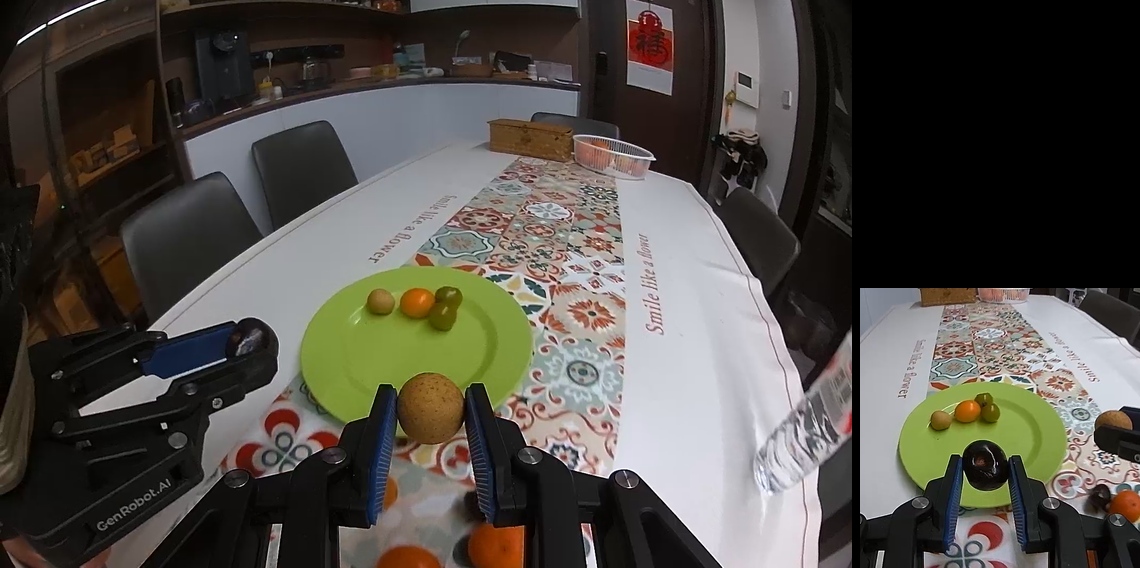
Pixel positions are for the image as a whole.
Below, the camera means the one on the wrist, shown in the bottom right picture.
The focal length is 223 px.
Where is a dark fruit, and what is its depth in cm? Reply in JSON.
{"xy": [985, 465], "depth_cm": 10.7}
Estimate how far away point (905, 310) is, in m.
0.918
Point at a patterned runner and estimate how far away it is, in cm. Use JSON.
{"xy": [988, 340], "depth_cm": 56.6}
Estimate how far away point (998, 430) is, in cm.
30.6
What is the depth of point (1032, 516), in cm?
7.3
